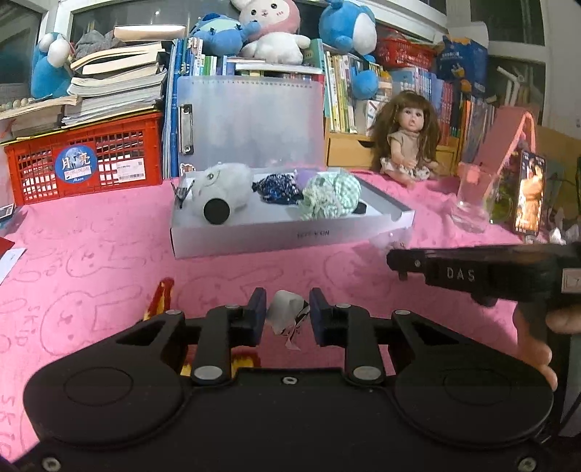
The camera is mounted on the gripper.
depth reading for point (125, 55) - 14.0 inches
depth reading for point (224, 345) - 2.8 inches
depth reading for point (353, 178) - 14.0 inches
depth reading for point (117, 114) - 15.3 inches
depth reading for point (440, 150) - 29.4 inches
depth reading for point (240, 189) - 13.9 inches
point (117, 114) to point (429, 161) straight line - 28.5 inches
